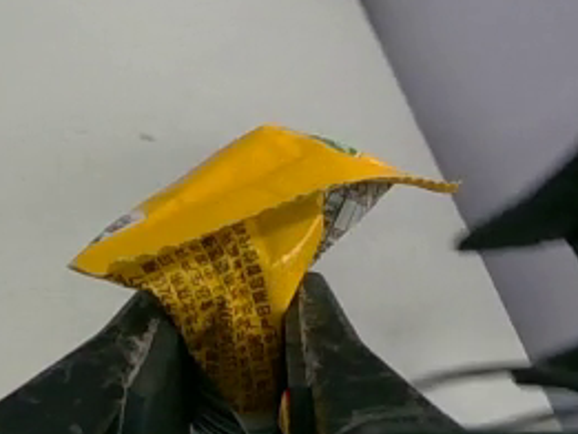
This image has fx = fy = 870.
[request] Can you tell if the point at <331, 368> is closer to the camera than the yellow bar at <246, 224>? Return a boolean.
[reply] true
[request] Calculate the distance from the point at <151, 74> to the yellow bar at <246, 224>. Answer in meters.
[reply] Around 0.545 meters.
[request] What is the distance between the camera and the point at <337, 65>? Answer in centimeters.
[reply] It's 85.6 centimeters away.
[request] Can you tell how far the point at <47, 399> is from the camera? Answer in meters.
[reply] Roughly 0.089 meters from the viewpoint.
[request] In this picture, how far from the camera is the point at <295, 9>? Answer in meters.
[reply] Roughly 0.845 meters.
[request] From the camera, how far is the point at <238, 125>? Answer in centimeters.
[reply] It's roughly 69.4 centimeters from the lens.
